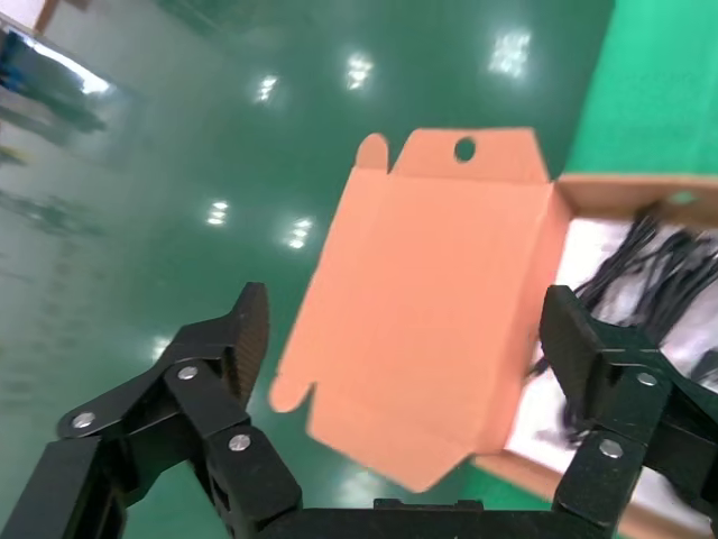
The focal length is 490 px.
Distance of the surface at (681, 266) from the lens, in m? 0.335 meters
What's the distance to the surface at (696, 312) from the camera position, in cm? 32.7 centimeters
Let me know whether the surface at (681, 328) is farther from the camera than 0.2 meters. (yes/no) yes
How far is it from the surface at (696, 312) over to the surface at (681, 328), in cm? 1.5 centimeters
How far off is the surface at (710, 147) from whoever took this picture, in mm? 360 millimeters
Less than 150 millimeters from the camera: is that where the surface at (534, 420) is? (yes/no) no
